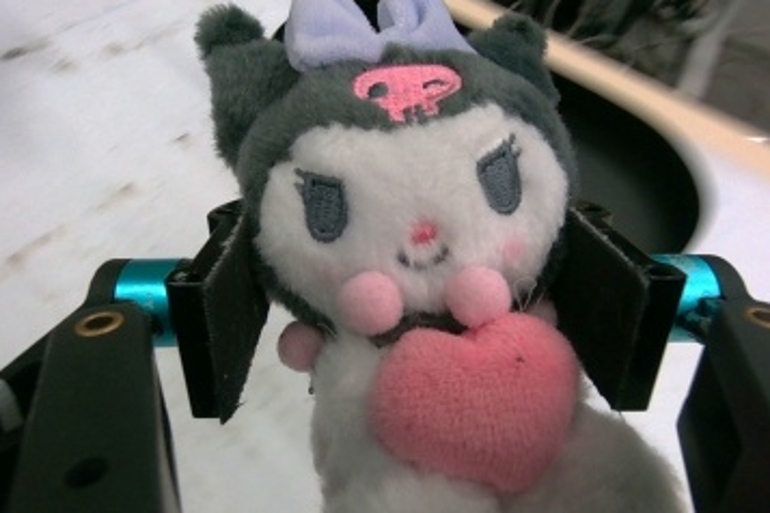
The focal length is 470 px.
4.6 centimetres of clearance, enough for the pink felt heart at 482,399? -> yes
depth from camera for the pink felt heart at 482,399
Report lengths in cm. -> 7.0
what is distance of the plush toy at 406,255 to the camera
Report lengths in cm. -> 8.2
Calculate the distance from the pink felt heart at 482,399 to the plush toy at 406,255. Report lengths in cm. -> 2.7
